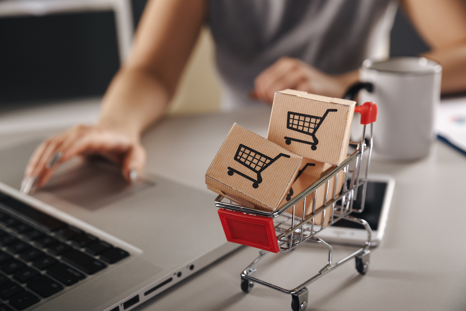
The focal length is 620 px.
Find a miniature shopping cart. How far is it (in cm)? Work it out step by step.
Pixel: (302, 224)
Edges: (241, 273), (376, 116)
Size in pixels = sqrt((376 - 241)^2 + (273 - 116)^2) = 207 px
Actual size: about 11.8 cm
Depth = focal length * actual size / size in pixels = 620 * 11.8 / 207 = 35.3 cm
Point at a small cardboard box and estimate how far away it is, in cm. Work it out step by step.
Pixel: (252, 170)
Edges: (213, 160), (292, 181)
Size in pixels = sqrt((292 - 213)^2 + (181 - 160)^2) = 82 px
Actual size: about 4.4 cm
Depth = focal length * actual size / size in pixels = 620 * 4.4 / 82 = 33.3 cm
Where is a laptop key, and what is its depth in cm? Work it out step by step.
Pixel: (83, 261)
Edges: (62, 254), (102, 268)
Size in pixels = sqrt((102 - 62)^2 + (268 - 254)^2) = 42 px
Actual size: about 2.8 cm
Depth = focal length * actual size / size in pixels = 620 * 2.8 / 42 = 41.3 cm
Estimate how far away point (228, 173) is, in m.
0.33
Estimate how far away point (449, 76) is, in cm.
69.8
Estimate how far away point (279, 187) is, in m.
0.32
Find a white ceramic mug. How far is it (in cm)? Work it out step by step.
Pixel: (402, 105)
Edges: (401, 57), (403, 159)
Size in pixels = sqrt((403 - 401)^2 + (159 - 57)^2) = 102 px
Actual size: about 9.0 cm
Depth = focal length * actual size / size in pixels = 620 * 9.0 / 102 = 54.7 cm
